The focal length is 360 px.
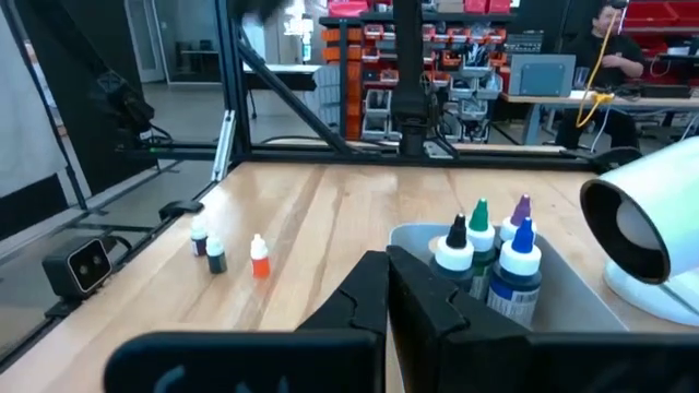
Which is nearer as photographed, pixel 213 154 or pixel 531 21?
pixel 213 154

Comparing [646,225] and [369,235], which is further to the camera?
[369,235]

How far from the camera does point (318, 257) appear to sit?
1.401 feet

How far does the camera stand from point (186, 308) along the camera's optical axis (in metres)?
0.344

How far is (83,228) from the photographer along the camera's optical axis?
2.140m

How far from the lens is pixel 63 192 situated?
2.214 m

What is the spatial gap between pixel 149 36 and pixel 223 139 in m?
4.663

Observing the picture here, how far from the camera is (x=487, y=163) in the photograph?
705 millimetres

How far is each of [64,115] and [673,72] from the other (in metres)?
5.096

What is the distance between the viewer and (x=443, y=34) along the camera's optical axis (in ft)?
6.646

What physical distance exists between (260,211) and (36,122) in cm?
222.4

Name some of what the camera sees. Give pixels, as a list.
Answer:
- white cylinder (644, 230)
- person (612, 45)

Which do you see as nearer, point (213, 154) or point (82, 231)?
point (213, 154)

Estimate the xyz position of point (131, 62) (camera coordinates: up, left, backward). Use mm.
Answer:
(1033, 1662, -2666)

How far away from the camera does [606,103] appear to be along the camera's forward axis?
1988 mm

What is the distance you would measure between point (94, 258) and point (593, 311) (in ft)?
1.465

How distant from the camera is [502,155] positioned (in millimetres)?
728

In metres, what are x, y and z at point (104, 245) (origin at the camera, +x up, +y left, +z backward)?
(-0.049, 0.269, -0.384)
